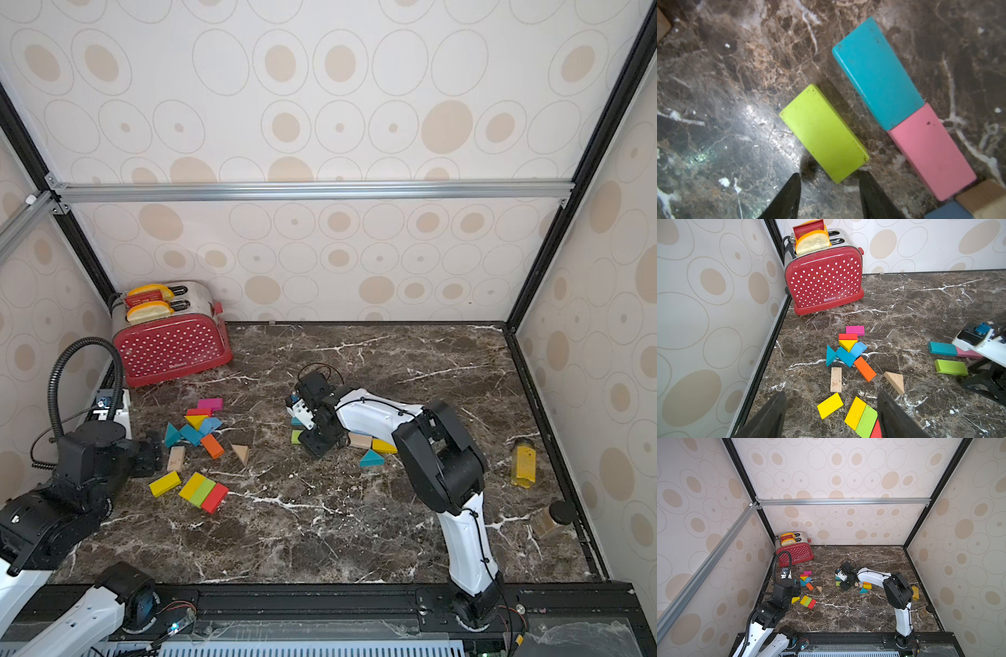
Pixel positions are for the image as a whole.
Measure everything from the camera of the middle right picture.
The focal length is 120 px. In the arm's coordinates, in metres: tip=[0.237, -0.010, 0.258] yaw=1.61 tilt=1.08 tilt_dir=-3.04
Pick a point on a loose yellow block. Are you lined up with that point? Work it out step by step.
Loose yellow block: pixel (829, 406)
Where the gripper would land, going straight down: (841, 412)
Error right in the picture ≈ -0.028 m
Error up in the picture ≈ 0.012 m
Picture right, in the arm's axes = (cos(yaw), sin(yaw)) = (cos(1.61), sin(1.61)) = (-0.039, 0.999)
Picture up, in the arm's axes = (-sin(yaw), cos(yaw)) = (-0.999, -0.039)
Move = error right × picture right + error up × picture up = -0.028 × (-0.039, 0.999) + 0.012 × (-0.999, -0.039) = (-0.011, -0.028) m
New position = tip + move = (0.237, -0.010) + (-0.011, -0.028) = (0.226, -0.038) m
Length of the move = √((-0.011)² + (-0.028)²) = 0.030 m
Lined up (within 0.02 m)? 0.030 ≥ 0.02, so no
